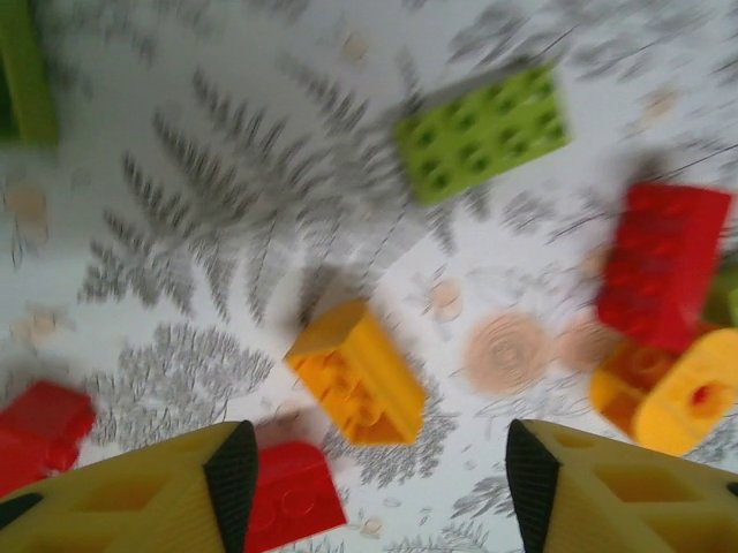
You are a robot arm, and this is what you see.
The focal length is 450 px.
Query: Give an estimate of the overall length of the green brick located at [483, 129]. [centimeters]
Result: 6.4 centimeters
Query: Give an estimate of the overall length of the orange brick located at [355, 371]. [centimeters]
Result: 5.7 centimeters
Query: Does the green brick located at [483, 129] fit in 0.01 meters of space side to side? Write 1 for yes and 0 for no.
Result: 0
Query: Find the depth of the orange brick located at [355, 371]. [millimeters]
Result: 148 millimeters
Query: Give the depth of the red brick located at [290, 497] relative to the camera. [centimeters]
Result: 17.1 centimeters
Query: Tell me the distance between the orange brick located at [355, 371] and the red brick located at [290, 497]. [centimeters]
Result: 6.3 centimeters
